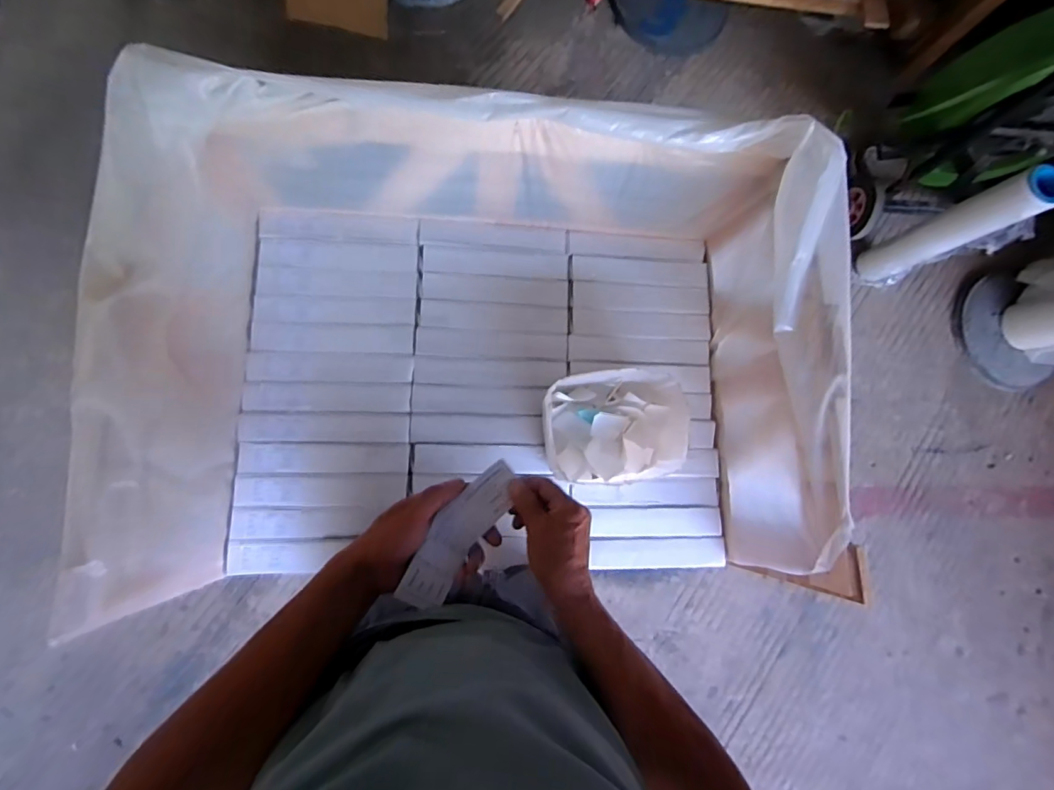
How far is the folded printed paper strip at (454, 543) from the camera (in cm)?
48.8
